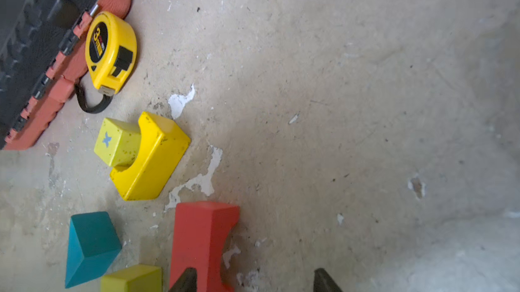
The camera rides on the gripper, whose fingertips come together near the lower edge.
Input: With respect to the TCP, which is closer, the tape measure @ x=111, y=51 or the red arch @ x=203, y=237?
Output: The red arch.
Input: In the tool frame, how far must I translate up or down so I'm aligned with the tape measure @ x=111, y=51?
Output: Up: 8.7 cm.
